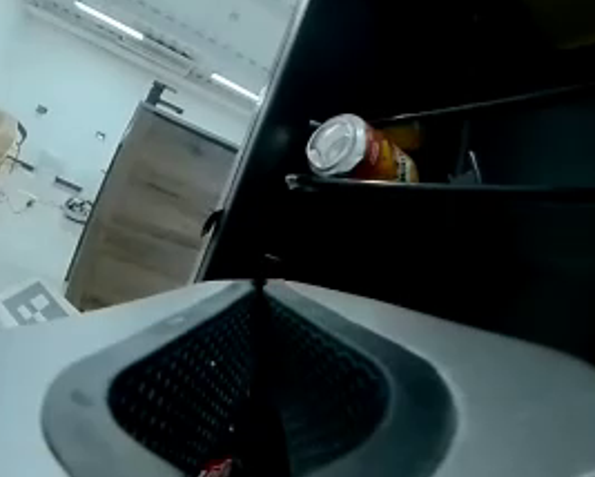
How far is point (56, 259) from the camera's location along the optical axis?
127.6 cm

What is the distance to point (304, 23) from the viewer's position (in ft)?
0.939

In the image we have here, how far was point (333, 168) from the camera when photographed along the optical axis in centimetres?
26.6

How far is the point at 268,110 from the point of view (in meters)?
0.286

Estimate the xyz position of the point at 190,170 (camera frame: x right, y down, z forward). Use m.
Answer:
(-0.270, -0.161, 0.813)

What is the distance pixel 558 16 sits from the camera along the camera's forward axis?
286 millimetres

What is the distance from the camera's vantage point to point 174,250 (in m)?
0.837

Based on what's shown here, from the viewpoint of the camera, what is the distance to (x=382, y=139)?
273 mm

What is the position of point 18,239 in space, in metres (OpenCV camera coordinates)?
(-1.177, 0.094, 1.224)

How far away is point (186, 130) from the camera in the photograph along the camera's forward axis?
2.558 feet

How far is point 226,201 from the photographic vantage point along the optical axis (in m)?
0.293
